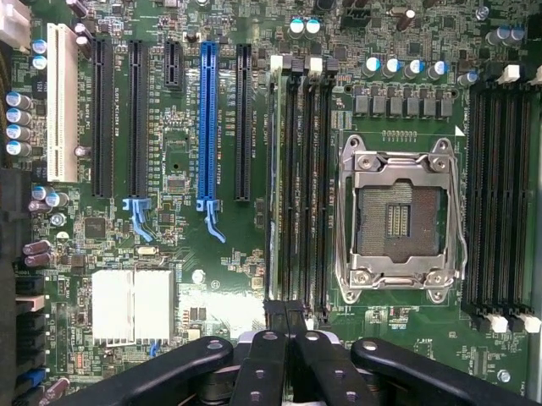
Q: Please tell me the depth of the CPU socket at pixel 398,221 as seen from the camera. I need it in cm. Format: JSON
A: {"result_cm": 20.3}
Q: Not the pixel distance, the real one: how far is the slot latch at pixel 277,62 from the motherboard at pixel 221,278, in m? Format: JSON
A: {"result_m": 0.129}
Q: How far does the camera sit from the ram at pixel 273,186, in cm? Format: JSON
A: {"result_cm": 20.0}
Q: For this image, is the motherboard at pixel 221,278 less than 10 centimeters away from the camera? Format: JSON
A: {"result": false}
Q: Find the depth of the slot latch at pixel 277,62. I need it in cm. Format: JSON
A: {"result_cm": 18.1}
